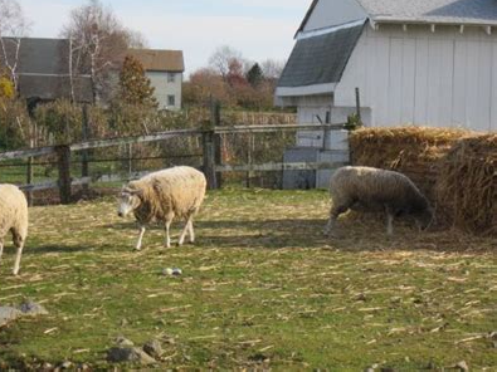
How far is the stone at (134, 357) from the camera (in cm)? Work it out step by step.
Opposite edges: (106, 356), (155, 360)
Actual size ≈ 35.3 cm
Size in pixels = √((155 - 106)² + (360 - 356)²) = 49 px
Focal length ≈ 860 px
Distance = focal length · actual size / size in pixels = 860 · 35.3 / 49 = 619.6 cm
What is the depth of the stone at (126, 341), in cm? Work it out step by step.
Opposite edges: (115, 342), (134, 343)
Actual size ≈ 13.9 cm
Size in pixels = √((134 - 115)² + (343 - 342)²) = 19 px
Distance = focal length · actual size / size in pixels = 860 · 13.9 / 19 = 629.2 cm
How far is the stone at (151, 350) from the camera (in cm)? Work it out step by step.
Opposite edges: (143, 349), (162, 349)
Actual size ≈ 14.5 cm
Size in pixels = 162 - 143 = 19 px
Distance = focal length · actual size / size in pixels = 860 · 14.5 / 19 = 656.3 cm
